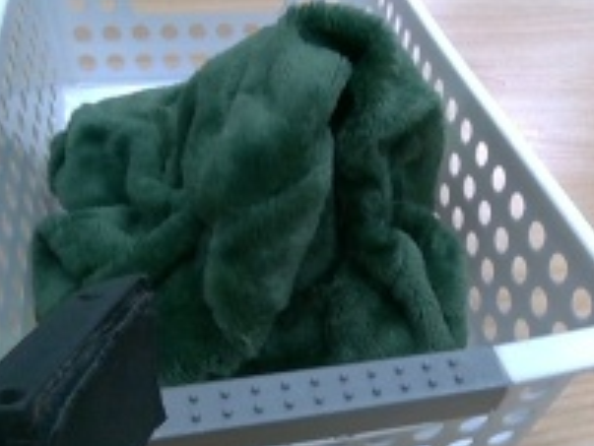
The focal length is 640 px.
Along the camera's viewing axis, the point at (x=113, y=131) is 24cm out.
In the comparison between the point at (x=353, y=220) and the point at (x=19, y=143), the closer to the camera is the point at (x=353, y=220).
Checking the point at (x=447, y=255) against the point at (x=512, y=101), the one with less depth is the point at (x=447, y=255).
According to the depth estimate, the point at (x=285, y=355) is 20cm from the camera.
